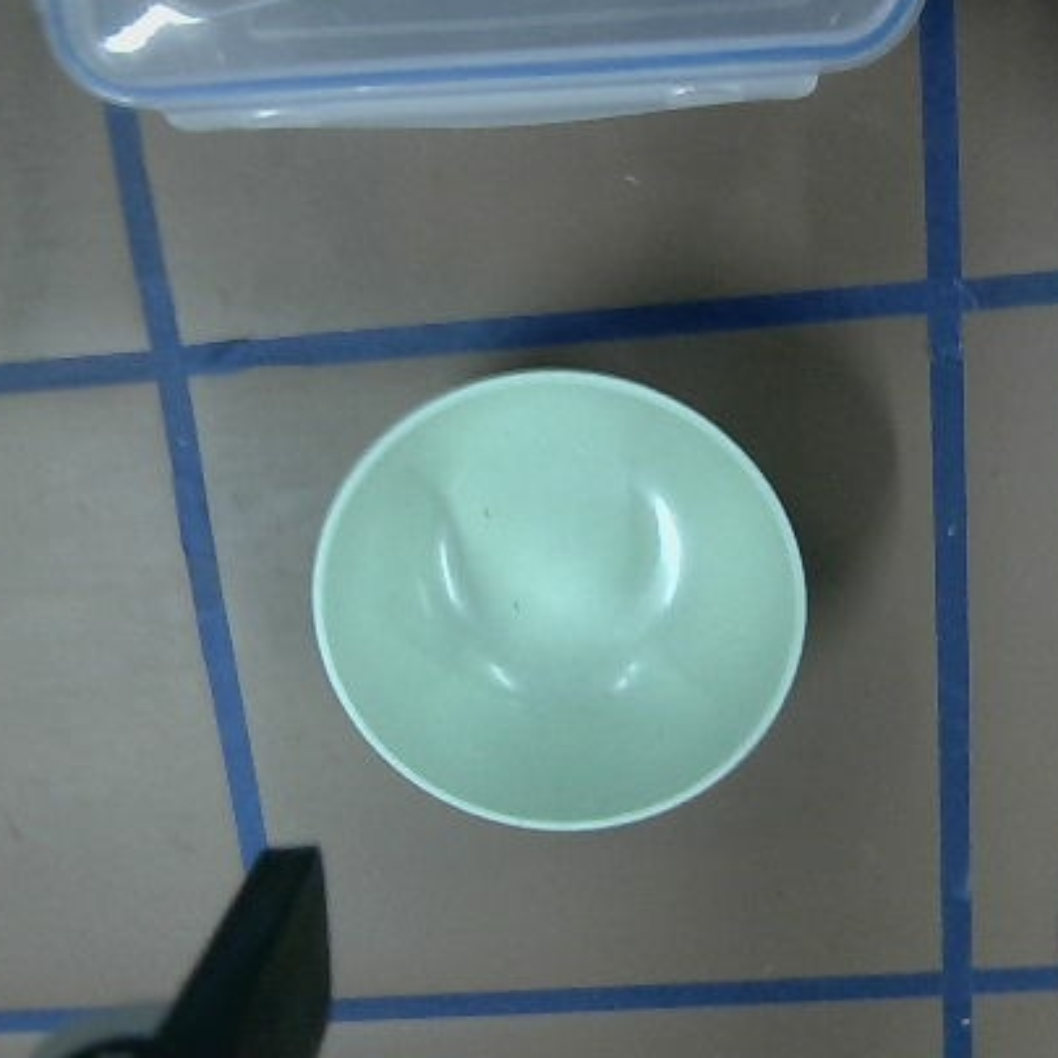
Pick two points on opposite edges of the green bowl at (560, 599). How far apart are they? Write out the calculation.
Real span ≈ 13.3 cm
Edges: (314, 600), (803, 600)
Span in the image = 803 - 314 = 489 px
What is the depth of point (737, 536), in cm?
34.6
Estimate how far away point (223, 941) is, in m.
0.122
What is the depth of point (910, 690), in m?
0.389
